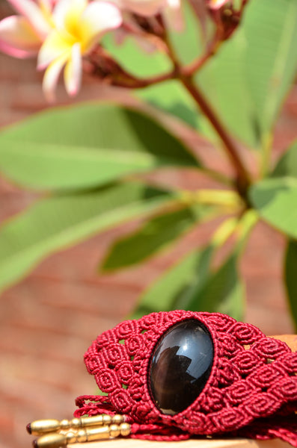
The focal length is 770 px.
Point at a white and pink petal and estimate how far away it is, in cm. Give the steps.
Position in the image: (73, 71)
Edge pixels: (71, 95), (76, 43)
Span in the image = √((76 − 71)² + (95 − 43)²) = 52 px
Physical span ≈ 3.9 cm
Depth = focal length × physical span / span in the image = 770 × 3.9 / 52 = 57.8 cm
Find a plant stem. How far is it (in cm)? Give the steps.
Position in the image: (221, 134)
Edge pixels: (182, 75), (245, 195)
Span in the image = √((245 − 182)² + (195 − 75)²) = 136 px
Physical span ≈ 11.9 cm
Depth = focal length × physical span / span in the image = 770 × 11.9 / 136 = 67.4 cm
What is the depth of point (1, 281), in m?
0.71
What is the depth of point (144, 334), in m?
0.46
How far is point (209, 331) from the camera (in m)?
0.44
